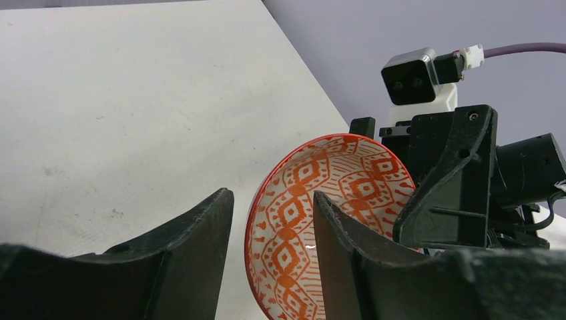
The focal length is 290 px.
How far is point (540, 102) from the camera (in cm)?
54.9
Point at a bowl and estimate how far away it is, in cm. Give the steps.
Location: (342, 165)
Opposite edges: (255, 296), (380, 144)
Apparent size = sqrt((380 - 255)^2 + (296 - 144)^2) = 197 px
Actual size: about 11.0 cm
Distance from the camera = focal length * actual size / apparent size = 290 * 11.0 / 197 = 16.2 cm
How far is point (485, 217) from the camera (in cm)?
19.0
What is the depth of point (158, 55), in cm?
54.0
